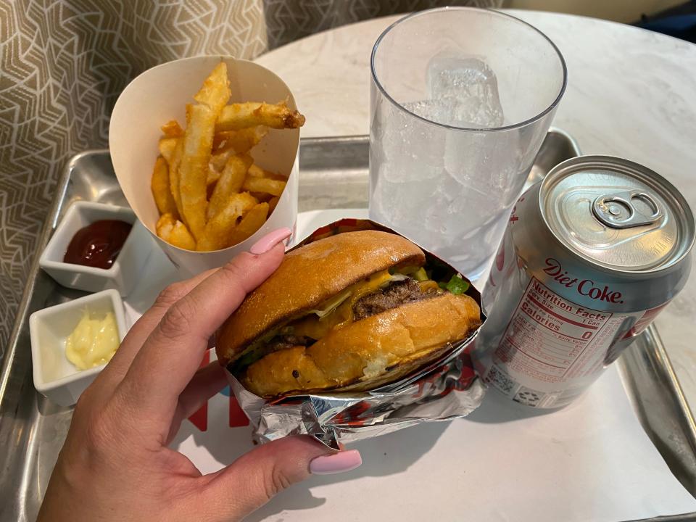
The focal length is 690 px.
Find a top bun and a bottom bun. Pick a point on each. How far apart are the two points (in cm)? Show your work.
Top bun: pixel (312, 283), depth ≈ 22.6 cm
Bottom bun: pixel (367, 349), depth ≈ 21.9 cm
Gap across the image ≈ 2.7 cm
Depth gap = 22.6 - 21.9 = 0.7 cm
Total distance = √(gap across the image² + depth gap²) = √(2.7² + 0.7²) = 2.8 cm
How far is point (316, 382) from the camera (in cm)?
22.7
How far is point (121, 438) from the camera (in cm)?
22.8
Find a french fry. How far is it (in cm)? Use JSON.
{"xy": [201, 147], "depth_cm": 29.4}
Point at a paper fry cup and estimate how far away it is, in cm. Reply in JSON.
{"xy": [172, 104], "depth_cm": 33.4}
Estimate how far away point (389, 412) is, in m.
0.255
